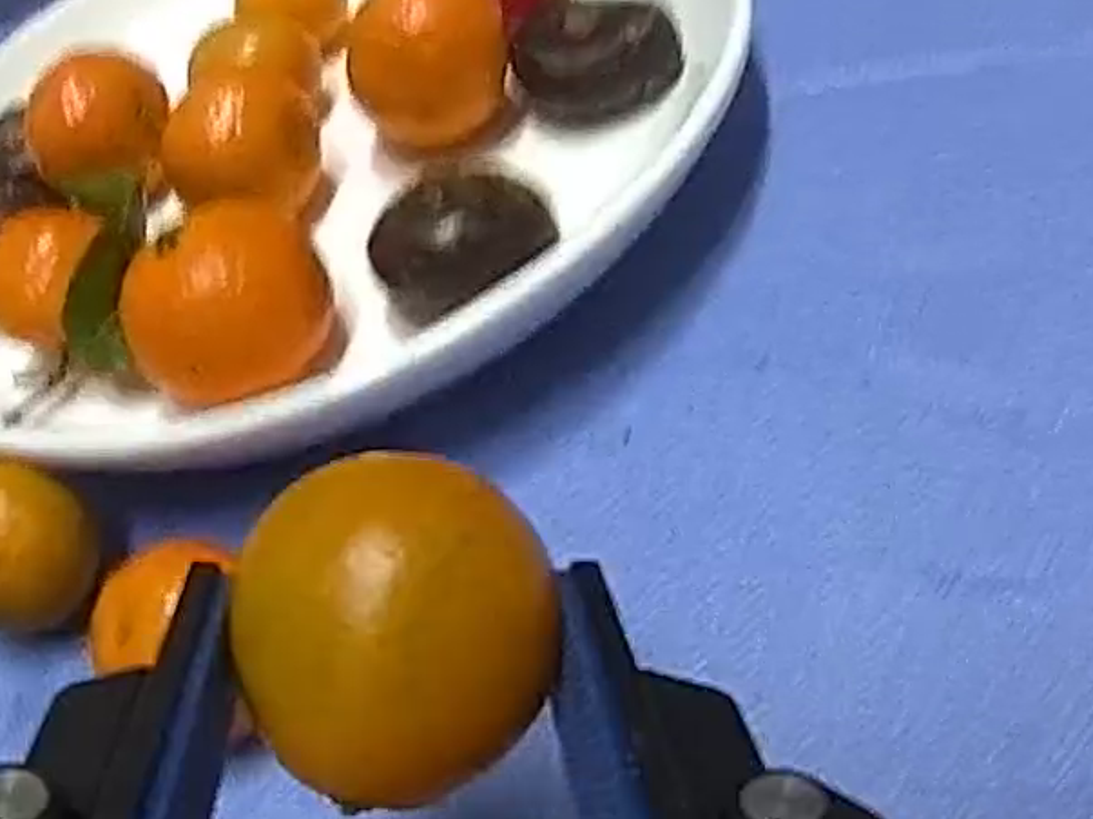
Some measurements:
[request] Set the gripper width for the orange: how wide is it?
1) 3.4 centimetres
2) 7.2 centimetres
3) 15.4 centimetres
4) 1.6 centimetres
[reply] 1)
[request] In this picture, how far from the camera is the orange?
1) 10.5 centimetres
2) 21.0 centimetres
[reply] 1)
